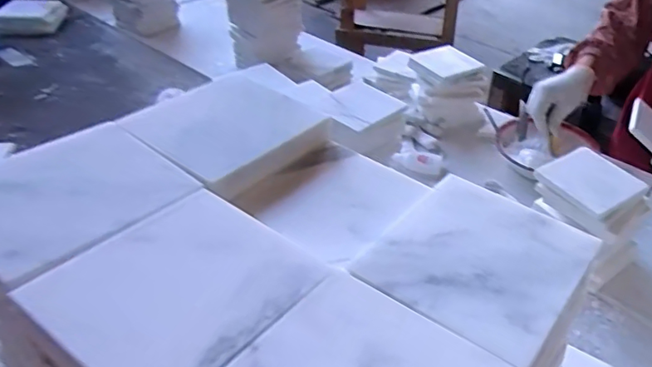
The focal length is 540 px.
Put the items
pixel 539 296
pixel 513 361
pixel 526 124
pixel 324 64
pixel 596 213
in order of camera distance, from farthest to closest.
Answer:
pixel 324 64 → pixel 526 124 → pixel 596 213 → pixel 539 296 → pixel 513 361

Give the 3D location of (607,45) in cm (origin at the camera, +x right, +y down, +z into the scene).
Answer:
(51.9, -25.3, 90.3)

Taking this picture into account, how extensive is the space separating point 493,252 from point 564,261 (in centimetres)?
3.7

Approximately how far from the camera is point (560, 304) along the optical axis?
0.245 metres

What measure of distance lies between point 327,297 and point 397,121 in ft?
1.726

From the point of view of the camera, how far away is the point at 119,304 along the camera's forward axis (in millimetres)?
265

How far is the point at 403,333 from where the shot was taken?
240 mm

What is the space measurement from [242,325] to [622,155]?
1023 mm

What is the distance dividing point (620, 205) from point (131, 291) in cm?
53.4

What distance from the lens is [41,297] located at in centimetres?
27.3

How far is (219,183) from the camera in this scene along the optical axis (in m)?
0.340

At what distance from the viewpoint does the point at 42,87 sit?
1.137 metres

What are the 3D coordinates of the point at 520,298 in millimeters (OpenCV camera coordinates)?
(94, 55, 248)

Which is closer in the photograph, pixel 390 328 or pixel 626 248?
pixel 390 328

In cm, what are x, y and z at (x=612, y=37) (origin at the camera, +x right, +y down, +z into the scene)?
(55.2, -28.0, 94.2)

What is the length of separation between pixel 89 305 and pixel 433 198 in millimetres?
177

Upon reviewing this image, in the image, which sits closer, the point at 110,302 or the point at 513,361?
the point at 513,361

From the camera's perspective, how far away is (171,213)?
316 mm

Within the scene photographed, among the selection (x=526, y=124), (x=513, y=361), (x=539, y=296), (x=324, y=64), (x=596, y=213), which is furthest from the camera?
(x=324, y=64)

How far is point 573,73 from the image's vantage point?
2.825 feet

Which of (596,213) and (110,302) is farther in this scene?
(596,213)

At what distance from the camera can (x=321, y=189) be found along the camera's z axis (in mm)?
362

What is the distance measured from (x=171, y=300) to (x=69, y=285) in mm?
48
